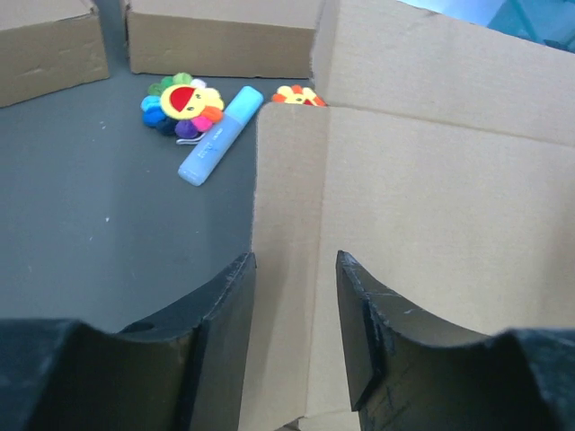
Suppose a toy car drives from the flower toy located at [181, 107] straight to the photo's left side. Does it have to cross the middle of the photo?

no

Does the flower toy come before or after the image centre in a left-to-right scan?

before

